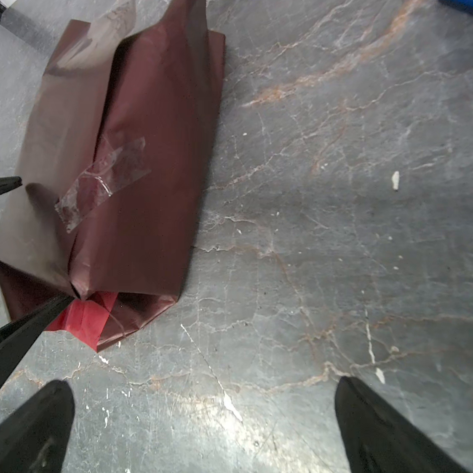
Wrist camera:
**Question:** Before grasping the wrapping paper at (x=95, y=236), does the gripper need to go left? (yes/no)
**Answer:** yes

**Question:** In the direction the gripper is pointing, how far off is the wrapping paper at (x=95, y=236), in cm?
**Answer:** That'd be 7.2cm.

